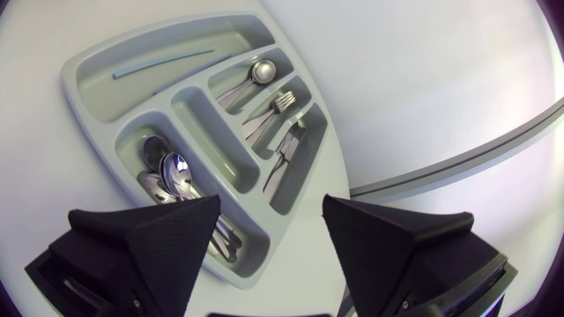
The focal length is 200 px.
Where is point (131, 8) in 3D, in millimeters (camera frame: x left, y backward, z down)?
(205, -179, -203)

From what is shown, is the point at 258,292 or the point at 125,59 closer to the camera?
the point at 125,59

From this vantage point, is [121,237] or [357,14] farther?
[357,14]

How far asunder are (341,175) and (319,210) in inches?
7.15

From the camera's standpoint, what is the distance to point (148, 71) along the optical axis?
190 mm

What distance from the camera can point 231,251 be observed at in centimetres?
19.9

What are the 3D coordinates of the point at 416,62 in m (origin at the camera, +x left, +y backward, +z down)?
(-0.453, -0.475, -0.275)

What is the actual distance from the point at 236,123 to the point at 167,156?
0.085 meters

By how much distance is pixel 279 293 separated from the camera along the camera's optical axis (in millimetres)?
232

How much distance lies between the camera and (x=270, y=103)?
358 mm

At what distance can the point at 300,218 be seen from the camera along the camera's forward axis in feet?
1.083

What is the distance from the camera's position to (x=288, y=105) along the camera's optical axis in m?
0.384

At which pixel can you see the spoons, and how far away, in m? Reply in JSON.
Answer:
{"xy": [177, 172], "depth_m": 0.163}

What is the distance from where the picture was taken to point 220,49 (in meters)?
0.304

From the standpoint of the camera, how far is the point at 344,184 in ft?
1.730

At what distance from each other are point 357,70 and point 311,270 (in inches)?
22.93

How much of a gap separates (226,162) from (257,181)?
44mm

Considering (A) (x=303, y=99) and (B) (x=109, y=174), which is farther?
(A) (x=303, y=99)
